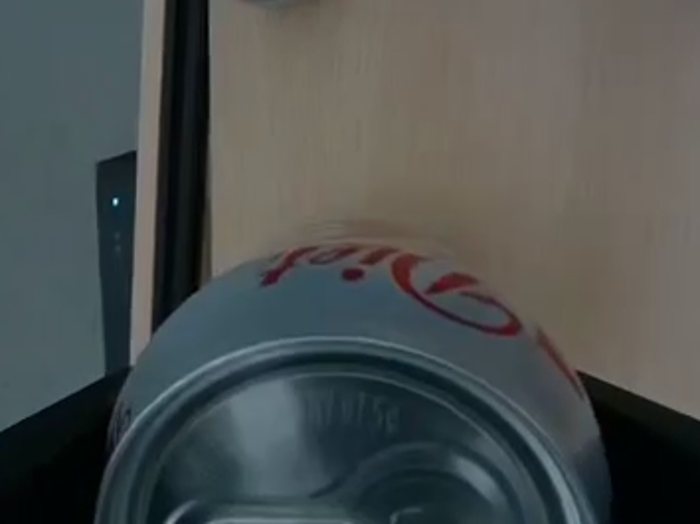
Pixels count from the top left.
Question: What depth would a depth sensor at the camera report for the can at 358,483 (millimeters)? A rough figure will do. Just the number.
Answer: 75

